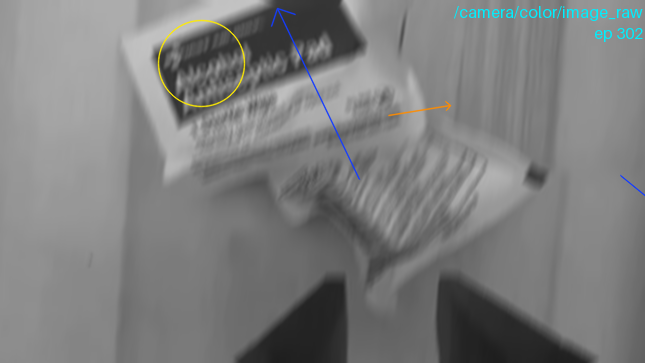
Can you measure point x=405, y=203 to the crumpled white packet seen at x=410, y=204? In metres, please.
It comes to 0.001 meters.
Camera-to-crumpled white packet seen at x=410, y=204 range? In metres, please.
That's 0.113 meters.
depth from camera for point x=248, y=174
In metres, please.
Approximately 0.106 meters.
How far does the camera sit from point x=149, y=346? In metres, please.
Point x=149, y=346 sits about 0.111 meters away.
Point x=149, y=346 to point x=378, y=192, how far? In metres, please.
approx 0.058 meters
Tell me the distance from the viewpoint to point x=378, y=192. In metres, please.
I'd say 0.112 meters.
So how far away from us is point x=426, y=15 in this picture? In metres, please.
The camera is 0.113 meters from point x=426, y=15.
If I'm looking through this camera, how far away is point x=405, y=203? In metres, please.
0.113 meters from the camera.
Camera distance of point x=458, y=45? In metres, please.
Roughly 0.114 meters.
